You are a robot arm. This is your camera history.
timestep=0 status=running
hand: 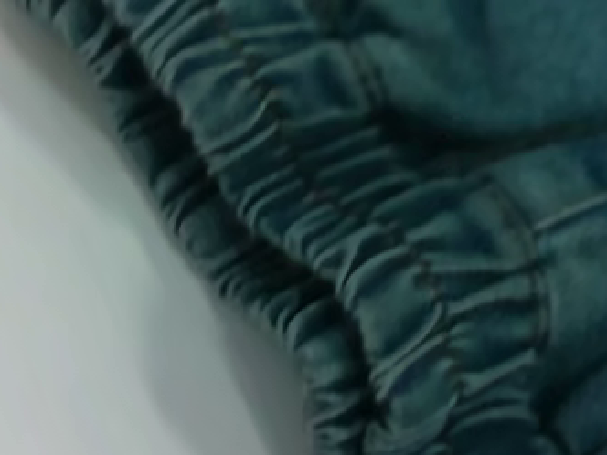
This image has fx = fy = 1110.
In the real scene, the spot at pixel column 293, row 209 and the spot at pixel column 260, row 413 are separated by 4.2 cm, point to point.
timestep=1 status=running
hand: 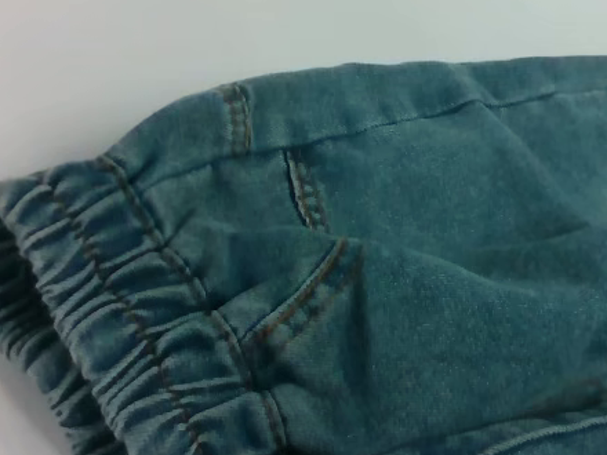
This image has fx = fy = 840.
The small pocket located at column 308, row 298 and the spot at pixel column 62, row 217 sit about 7.4 cm from each other.
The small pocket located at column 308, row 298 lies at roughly 25.1 cm from the camera.
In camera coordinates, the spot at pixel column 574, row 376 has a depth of 28.6 cm.
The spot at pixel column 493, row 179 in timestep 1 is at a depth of 34.9 cm.
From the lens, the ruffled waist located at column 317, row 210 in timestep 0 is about 22.7 cm away.
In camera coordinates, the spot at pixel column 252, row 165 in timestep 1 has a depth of 29.2 cm.
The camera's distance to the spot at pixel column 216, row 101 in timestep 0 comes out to 22.6 cm.
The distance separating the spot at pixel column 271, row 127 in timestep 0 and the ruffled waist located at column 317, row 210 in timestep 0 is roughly 2.0 cm.
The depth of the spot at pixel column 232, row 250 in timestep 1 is 25.4 cm.
